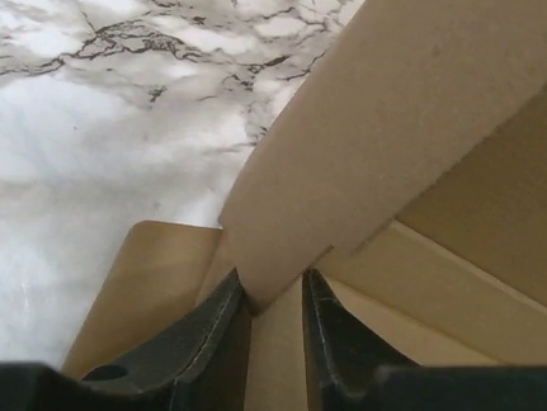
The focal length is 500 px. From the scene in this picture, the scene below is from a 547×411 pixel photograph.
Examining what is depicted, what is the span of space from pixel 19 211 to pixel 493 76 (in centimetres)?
12.5

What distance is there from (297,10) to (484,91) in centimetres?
13.9

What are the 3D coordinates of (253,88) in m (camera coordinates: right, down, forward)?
(-0.007, -0.044, 0.188)

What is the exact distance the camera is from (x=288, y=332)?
166mm

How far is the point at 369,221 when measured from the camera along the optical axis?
0.11m

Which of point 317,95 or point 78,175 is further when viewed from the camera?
point 78,175

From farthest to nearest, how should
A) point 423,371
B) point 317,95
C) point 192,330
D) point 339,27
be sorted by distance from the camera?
point 339,27 > point 317,95 > point 192,330 > point 423,371

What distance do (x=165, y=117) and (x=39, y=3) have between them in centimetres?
5.1

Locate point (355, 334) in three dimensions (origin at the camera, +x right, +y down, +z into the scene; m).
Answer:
(0.016, 0.025, 0.094)

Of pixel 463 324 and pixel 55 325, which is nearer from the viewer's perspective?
pixel 55 325

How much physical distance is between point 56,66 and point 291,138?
81 mm

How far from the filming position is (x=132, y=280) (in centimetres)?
14.7

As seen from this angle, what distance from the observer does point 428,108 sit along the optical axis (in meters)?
0.10

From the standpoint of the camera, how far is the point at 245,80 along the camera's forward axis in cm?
18.7

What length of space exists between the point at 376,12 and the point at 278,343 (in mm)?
106

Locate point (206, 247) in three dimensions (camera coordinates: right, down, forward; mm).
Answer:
(-21, 14, 161)

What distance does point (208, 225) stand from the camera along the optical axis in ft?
0.54

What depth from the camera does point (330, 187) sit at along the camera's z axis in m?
0.12

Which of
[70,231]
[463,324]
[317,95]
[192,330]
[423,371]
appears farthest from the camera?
[463,324]

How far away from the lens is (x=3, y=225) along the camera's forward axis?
0.14 m

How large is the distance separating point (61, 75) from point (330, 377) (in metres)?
0.13

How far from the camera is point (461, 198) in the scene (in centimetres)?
15.2

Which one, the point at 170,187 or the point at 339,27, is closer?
the point at 170,187
